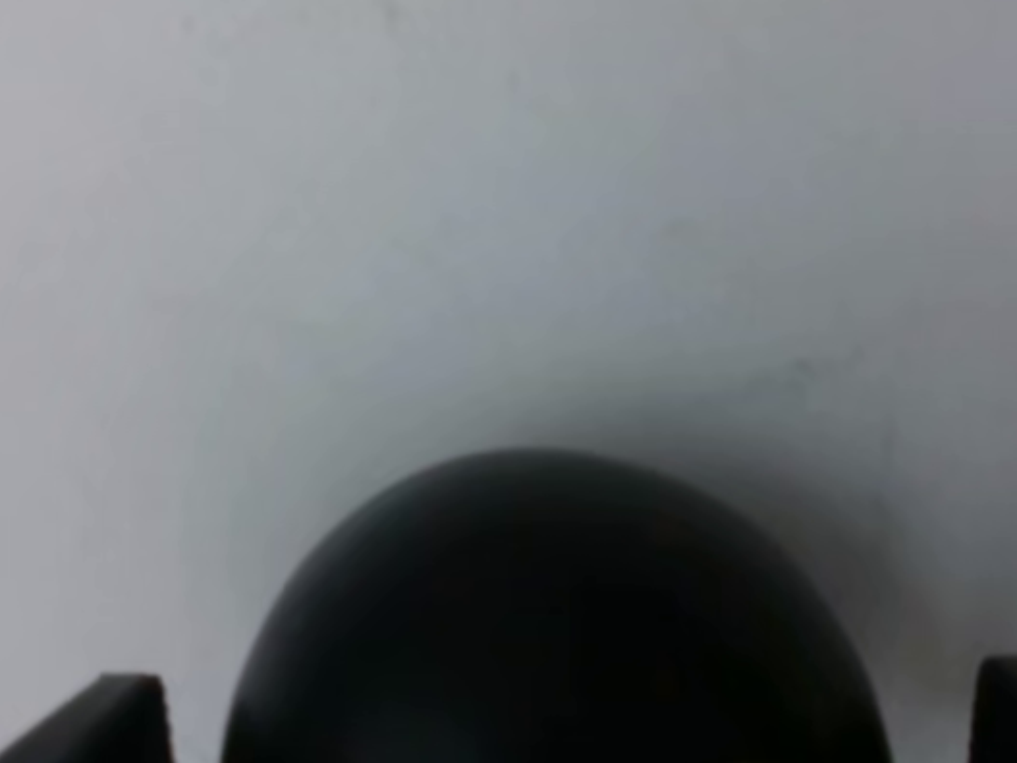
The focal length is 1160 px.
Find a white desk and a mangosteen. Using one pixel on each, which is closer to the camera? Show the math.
White desk: pixel (494, 190), depth ≈ 13.1 cm
Mangosteen: pixel (552, 634), depth ≈ 9.2 cm
Depths: 9.2 < 13.1
Answer: mangosteen
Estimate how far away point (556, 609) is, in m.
0.09
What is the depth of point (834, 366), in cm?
12.9
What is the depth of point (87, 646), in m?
0.15
